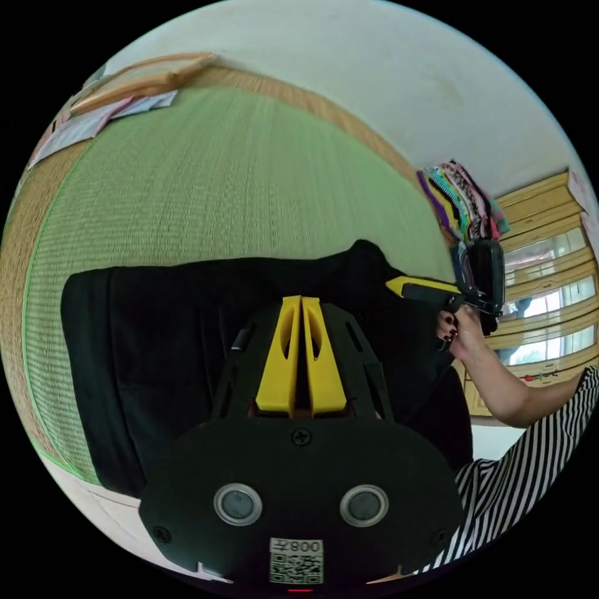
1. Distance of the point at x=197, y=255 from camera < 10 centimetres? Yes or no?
No.
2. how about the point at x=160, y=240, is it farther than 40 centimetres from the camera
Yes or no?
No.
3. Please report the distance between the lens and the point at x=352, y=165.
It's 40.5 centimetres away.
